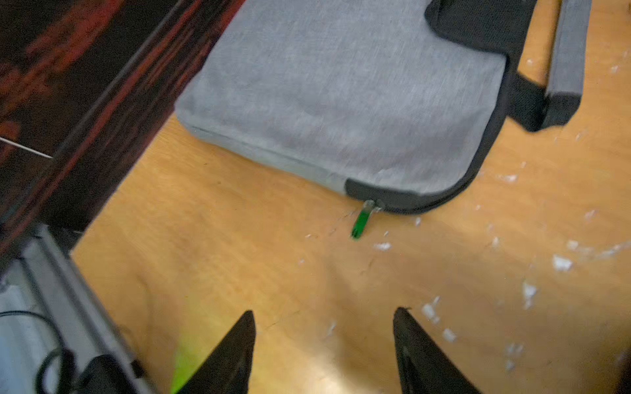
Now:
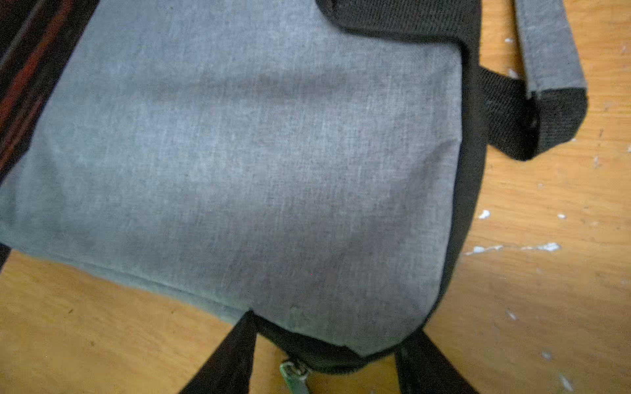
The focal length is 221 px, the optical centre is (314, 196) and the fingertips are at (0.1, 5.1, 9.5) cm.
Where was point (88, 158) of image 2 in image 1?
[248, 82]
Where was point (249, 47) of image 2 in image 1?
[375, 33]
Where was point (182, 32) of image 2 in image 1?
[329, 15]
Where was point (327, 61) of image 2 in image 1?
[423, 51]
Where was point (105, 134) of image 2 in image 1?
[262, 69]
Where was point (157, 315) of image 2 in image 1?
[264, 174]
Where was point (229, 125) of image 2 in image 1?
[353, 76]
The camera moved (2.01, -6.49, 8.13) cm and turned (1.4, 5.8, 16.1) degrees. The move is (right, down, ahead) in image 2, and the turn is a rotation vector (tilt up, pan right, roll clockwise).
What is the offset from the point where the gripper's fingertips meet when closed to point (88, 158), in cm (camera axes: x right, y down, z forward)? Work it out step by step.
Match in image 1: (248, 82)
Lens distortion: small
Corrected for the turn = (248, 82) rotated by (-1.4, -5.8, -16.1) degrees = (194, 110)
Disparity in x = 194 − 88 = 106 px
Pixels from centre = 194 − 314 = -120 px
Depth = (focal length × move right − pixels from centre × move ahead) ÷ disparity = (221 × 2.01 − (-120) × 8.13) ÷ 106 = (444.21 − (-975.6)) ÷ 106 = 1419.81 ÷ 106 = 13.4 cm
Right of the camera ≈ -13.7 cm
Down from the camera ≈ -2.1 cm
From the fingertips = (right, down, depth) − fingertips = (-13.7, -2.1, 13.4) − (0.1, 5.1, 9.5) = (-13.8, -7.2, 3.9) cm
Between the fingers? no
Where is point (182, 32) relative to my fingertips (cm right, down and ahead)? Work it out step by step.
Match in image 1: (329, 15)
Lens distortion: small, but non-square pixels can throw off triangulation
Depth ≈ 13.8 cm
Right of the camera ≈ -8.3 cm
Down from the camera ≈ -9.6 cm
From the fingertips = (right, down, depth) − fingertips = (-8.3, -9.6, 13.8) − (0.1, 5.1, 9.5) = (-8.4, -14.7, 4.3) cm
Between the fingers? no
